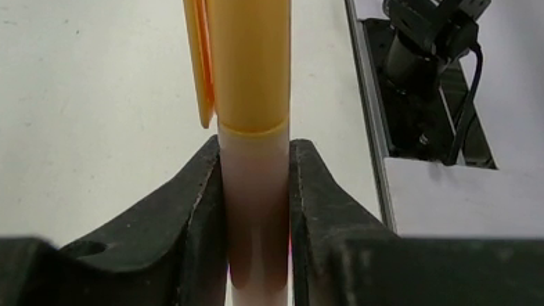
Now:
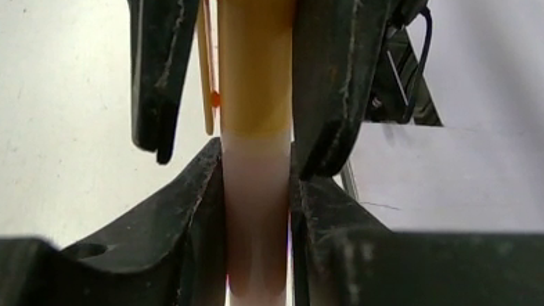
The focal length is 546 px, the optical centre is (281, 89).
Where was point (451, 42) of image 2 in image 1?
[511, 82]
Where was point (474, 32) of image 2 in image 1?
[536, 73]
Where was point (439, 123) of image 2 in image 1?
[493, 167]
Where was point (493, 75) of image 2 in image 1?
out of view
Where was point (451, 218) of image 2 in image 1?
hidden
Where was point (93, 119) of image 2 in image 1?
[130, 139]
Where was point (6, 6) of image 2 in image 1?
[61, 27]
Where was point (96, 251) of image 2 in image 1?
on the gripper
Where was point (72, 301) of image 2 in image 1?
on the gripper
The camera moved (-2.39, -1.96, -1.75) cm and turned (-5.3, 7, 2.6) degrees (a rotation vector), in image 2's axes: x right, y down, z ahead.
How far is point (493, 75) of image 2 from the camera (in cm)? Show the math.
Same point in image 1: out of view, so can't triangulate
Depth ≈ 66.2 cm
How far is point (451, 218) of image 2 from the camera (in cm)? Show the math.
Same point in image 1: hidden, so can't triangulate
Depth ≈ 51.1 cm
